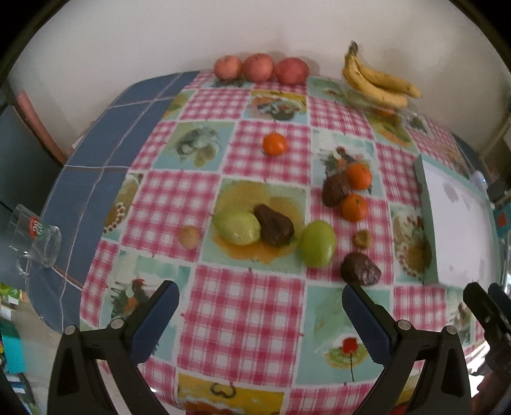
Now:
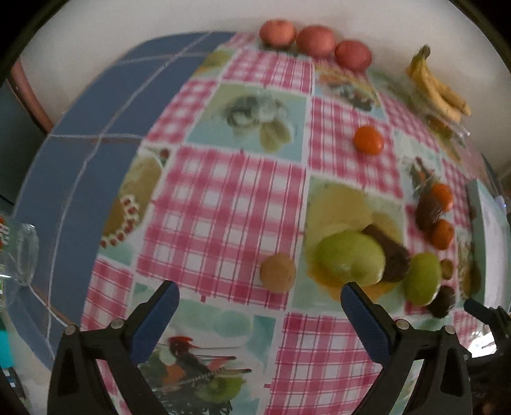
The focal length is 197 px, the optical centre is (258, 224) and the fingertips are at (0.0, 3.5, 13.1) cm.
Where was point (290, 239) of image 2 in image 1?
[203, 219]
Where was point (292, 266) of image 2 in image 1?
[202, 235]
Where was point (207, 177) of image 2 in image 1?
[161, 187]
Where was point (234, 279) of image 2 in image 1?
[170, 244]
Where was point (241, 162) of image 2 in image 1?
[180, 176]
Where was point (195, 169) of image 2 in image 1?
[156, 184]
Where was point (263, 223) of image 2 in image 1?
[188, 211]
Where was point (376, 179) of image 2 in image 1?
[280, 172]
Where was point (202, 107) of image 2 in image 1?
[164, 143]
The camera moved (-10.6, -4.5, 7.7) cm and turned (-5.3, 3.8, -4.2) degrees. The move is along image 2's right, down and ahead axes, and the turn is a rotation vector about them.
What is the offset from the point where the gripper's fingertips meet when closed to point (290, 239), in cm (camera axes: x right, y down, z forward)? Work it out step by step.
In image 1: (203, 219)
Lens distortion: small
Corrected for the turn = (203, 219) rotated by (5.3, -3.8, 4.2) degrees = (189, 196)
Disparity in x = 189 − 290 = -101 px
Pixels from centre = 189 − 258 = -69 px
Depth = (focal length × move right − pixels from centre × move ahead) / disparity = (197 × (-10.6) − (-69) × 7.7) / (-101) = (-2088.2 − (-531.3)) / (-101) = -1556.9 / (-101) = 15.4 cm
Right of the camera = (x − centre x) × depth / focal length = (290 − 258) × 15.4 / 197 = 2.5 cm
Down from the camera = (y − centre y) × depth / focal length = (239 − 224) × 15.4 / 197 = 1.2 cm
From the fingertips = (right, down, depth) − fingertips = (2.5, 1.2, 15.4) − (0.0, 3.5, 13.1) = (2.5, -2.3, 2.3) cm
If I closed now, would that point be between the fingertips? no
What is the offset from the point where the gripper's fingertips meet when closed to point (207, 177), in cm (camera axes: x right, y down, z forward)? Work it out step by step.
In image 1: (161, 187)
Lens distortion: too large to triangulate
Depth ≈ 16.0 cm
Right of the camera ≈ -4.4 cm
Down from the camera ≈ -4.1 cm
From the fingertips = (right, down, depth) − fingertips = (-4.4, -4.1, 16.0) − (0.0, 3.5, 13.1) = (-4.4, -7.6, 2.9) cm
If I closed now, would that point be between the fingertips? no
